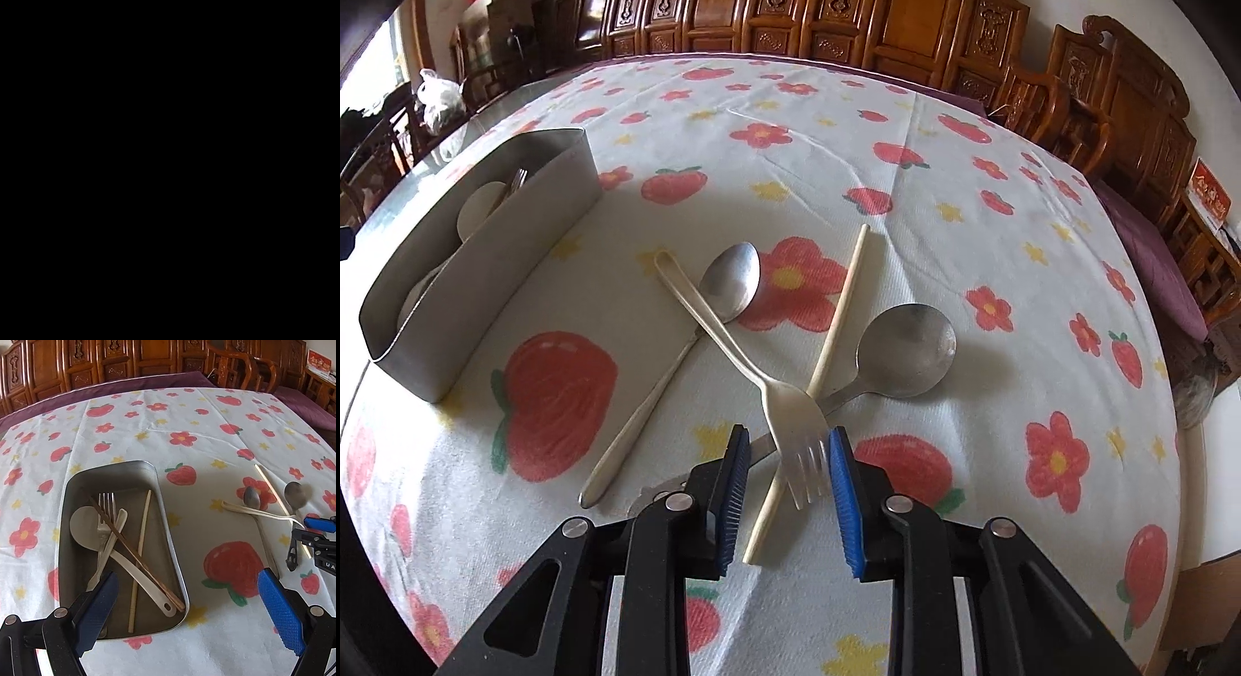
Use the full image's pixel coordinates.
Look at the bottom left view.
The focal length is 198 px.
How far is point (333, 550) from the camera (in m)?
0.180
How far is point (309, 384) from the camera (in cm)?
103.9
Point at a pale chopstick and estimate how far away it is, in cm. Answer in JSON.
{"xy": [272, 490], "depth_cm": 31.5}
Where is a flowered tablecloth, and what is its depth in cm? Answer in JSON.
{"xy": [189, 429], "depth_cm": 40.1}
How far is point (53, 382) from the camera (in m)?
0.785
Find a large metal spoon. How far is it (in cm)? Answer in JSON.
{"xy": [295, 494], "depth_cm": 29.8}
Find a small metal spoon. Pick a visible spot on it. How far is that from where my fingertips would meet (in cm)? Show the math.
Where the fingertips would meet: at (188, 569), depth ≈ 13.1 cm
Small metal spoon: at (252, 497), depth ≈ 28.5 cm
Forward = object depth − fingertip depth = 28.5 − 13.1 = 15.4 cm
Right of the fingertips ≈ 9.6 cm
Down from the fingertips ≈ -6.6 cm
Distance = √(forward² + right² + down²) = √(15.4² + 9.6² + (-6.6)²) = 19.3 cm
